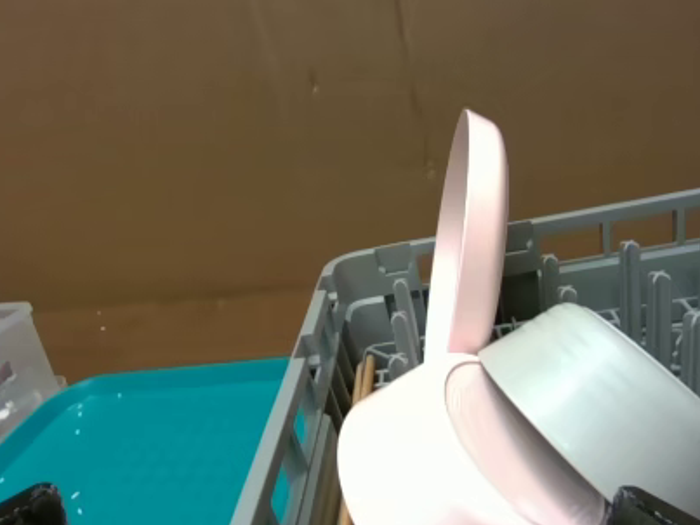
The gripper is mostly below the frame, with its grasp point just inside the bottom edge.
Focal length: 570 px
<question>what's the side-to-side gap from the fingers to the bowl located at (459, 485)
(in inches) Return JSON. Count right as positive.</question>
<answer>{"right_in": 1.7}</answer>
